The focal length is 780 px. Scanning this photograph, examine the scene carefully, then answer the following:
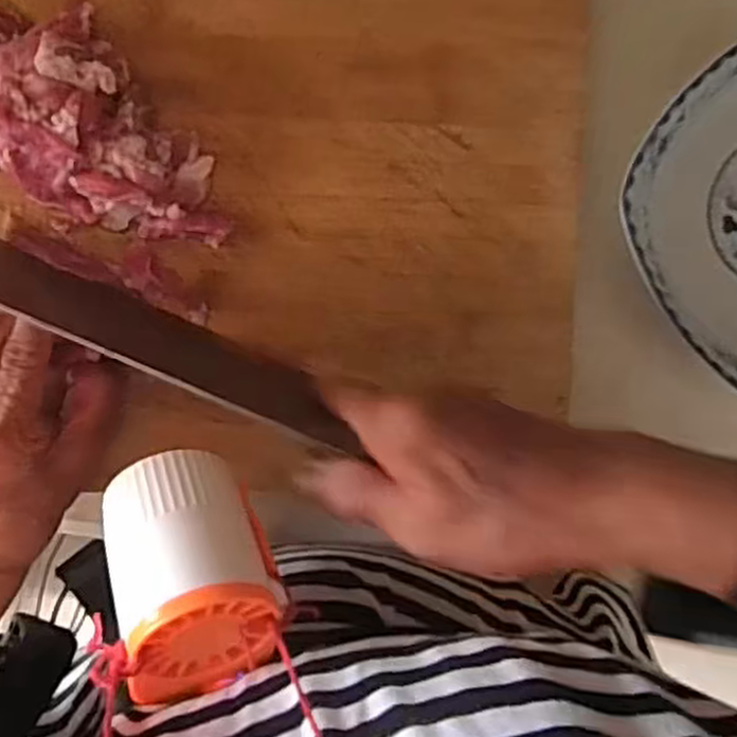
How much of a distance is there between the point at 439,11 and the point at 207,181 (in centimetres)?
14.3

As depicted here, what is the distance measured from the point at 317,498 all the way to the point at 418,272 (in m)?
0.145

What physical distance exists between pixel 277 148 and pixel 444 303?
11.4cm

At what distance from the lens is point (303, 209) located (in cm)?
38.2

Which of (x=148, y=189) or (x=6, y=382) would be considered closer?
(x=6, y=382)

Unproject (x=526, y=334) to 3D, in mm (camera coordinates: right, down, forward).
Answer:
(79, -19, 409)

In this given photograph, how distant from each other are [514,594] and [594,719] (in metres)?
0.166

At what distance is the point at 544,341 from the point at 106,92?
0.248m

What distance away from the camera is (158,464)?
28.0 centimetres

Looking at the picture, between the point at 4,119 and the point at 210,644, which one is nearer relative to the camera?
the point at 210,644

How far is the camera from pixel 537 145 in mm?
399

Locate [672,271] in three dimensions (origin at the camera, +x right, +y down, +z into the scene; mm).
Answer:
(168, -56, 451)

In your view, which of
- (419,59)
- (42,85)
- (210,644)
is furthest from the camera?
(419,59)

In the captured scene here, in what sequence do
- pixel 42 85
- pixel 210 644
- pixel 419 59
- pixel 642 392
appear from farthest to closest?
pixel 642 392, pixel 419 59, pixel 42 85, pixel 210 644

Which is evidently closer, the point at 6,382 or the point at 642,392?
the point at 6,382

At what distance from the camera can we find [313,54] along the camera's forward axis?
37.3 centimetres

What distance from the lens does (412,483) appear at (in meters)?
0.286

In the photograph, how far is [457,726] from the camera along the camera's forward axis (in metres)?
0.223

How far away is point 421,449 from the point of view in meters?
0.284

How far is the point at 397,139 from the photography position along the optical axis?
0.386m

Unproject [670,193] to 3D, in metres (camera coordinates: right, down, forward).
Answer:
(0.164, -0.098, 0.440)

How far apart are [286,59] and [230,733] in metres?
0.292

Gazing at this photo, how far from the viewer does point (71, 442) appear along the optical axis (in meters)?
0.332
